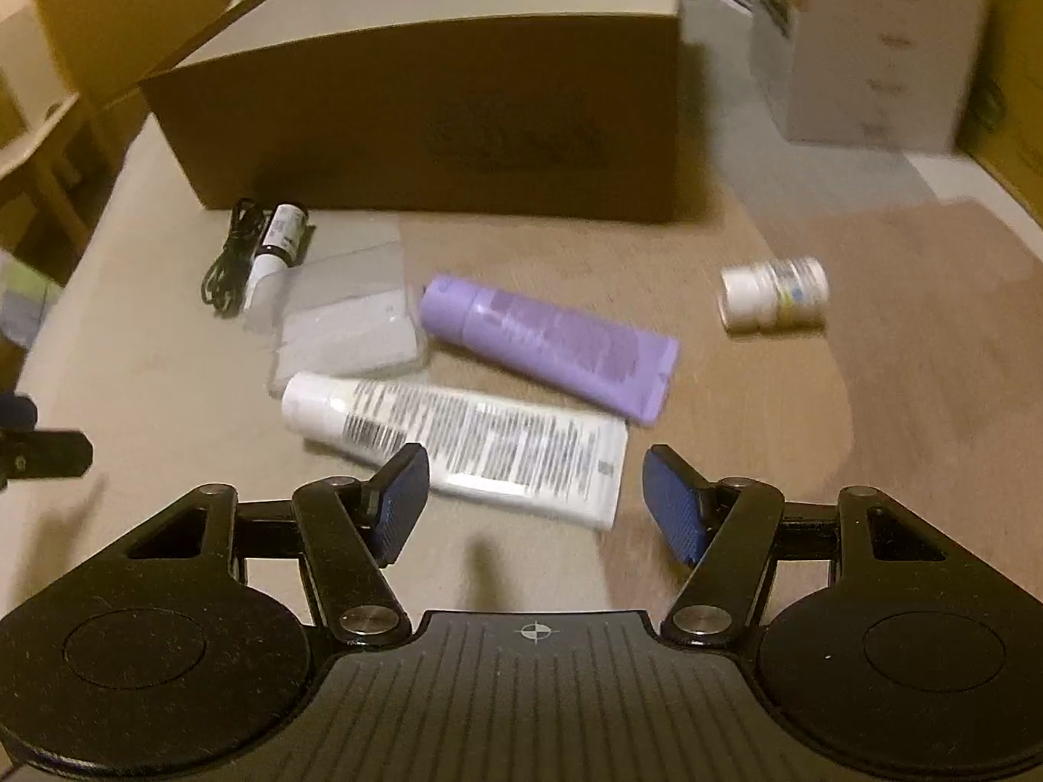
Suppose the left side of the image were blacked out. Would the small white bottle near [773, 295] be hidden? no
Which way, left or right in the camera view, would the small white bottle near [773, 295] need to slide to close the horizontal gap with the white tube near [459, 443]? left
